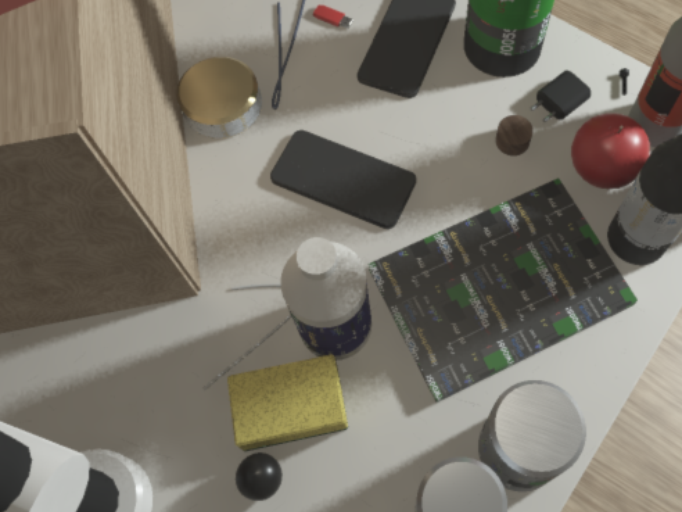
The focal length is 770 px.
the bottle at (674, 182) depth estimate:
59.7 centimetres
line length the spot at (508, 242) to the ball at (258, 476):
31.6 centimetres
camera-to-phone at (406, 40) distance:
84.7 centimetres
dist the sponge at (286, 403) to the phone at (406, 40):
42.3 centimetres
the spot at (398, 24) camera distance:
85.7 centimetres
the ball at (258, 476) z distance from camera:
64.8 centimetres
